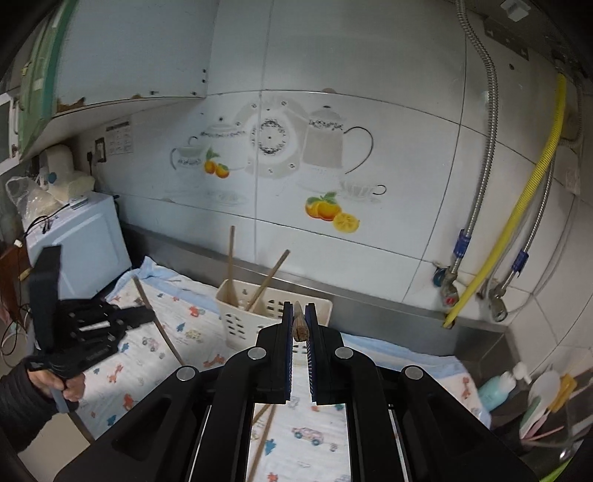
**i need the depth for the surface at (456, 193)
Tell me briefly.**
Depth: 29.7 centimeters.

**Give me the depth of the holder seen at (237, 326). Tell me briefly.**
38.7 centimeters from the camera.

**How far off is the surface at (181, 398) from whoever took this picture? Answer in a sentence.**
It's roughly 5.1 centimeters from the lens.

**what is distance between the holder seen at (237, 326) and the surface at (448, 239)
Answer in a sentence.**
It's about 40.8 centimeters.

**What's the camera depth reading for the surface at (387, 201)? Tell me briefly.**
Depth: 34.8 centimeters.

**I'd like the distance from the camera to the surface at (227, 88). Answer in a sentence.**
The depth is 32.6 centimeters.

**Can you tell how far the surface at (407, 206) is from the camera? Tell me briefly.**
Somewhere near 34.0 centimeters.

